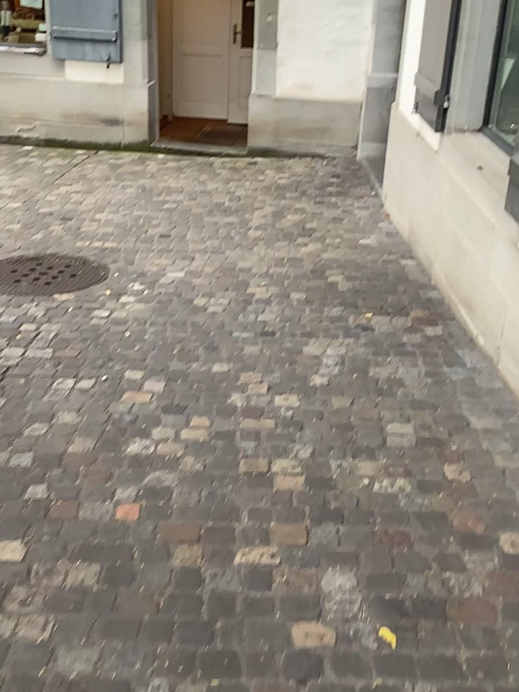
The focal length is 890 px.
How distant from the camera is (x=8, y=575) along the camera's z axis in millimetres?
2414

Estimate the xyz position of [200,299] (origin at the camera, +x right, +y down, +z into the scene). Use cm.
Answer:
(-29, -23, 440)

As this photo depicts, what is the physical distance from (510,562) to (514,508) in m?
0.28

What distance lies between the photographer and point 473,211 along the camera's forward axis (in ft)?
13.2

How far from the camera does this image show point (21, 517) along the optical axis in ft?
8.76

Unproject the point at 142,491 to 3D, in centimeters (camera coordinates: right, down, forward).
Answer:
(-37, 46, 282)

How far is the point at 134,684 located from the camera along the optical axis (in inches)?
81.4

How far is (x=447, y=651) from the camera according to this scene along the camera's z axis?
7.12 feet

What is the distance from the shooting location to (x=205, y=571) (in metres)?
2.46

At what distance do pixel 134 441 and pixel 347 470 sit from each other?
75 centimetres

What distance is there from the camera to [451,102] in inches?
185

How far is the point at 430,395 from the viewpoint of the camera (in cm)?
347

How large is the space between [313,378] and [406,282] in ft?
4.41

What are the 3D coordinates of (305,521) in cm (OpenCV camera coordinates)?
(13, 51, 267)

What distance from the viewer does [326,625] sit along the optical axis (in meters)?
2.25
